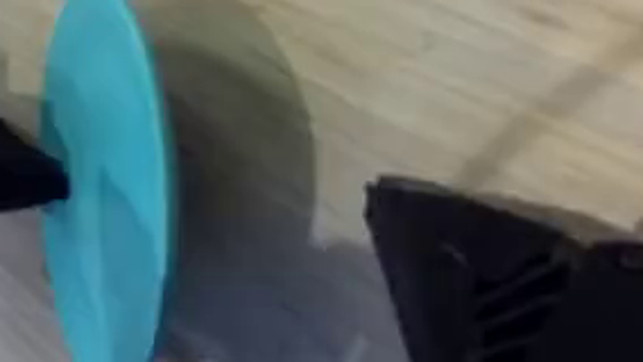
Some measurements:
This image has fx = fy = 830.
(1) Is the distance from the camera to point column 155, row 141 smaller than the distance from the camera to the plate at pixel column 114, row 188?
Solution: yes
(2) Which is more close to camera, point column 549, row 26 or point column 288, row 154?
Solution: point column 549, row 26
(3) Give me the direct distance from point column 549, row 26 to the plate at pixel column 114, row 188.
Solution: approximately 11.7 centimeters
